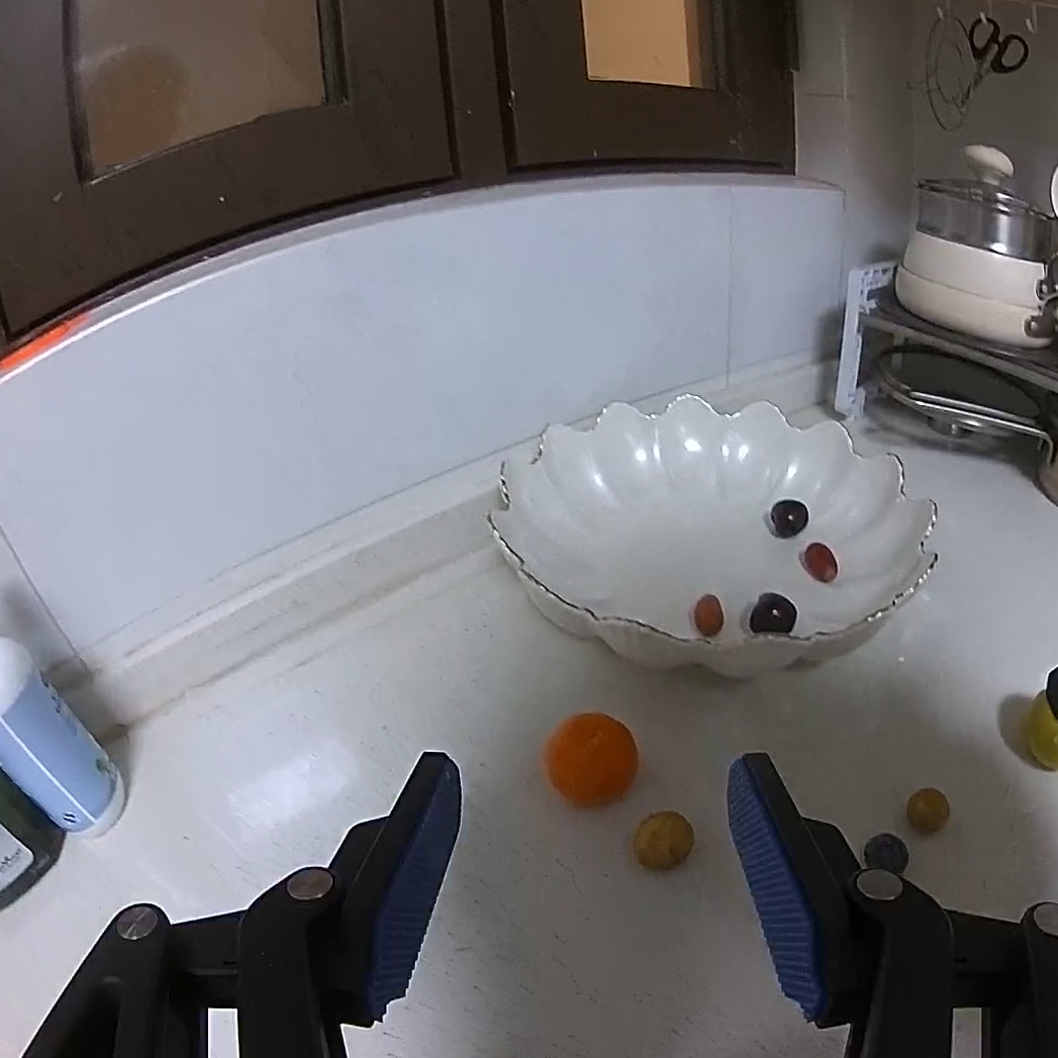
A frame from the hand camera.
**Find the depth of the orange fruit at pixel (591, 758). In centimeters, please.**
Roughly 28.0 centimeters

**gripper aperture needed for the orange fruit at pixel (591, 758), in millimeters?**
Roughly 45 millimeters

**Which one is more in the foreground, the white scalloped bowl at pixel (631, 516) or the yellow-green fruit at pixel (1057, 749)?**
The yellow-green fruit

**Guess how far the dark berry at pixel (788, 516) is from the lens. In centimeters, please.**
Roughly 42.4 centimeters

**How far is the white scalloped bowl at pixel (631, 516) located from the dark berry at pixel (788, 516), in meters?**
Roughly 0.117 meters

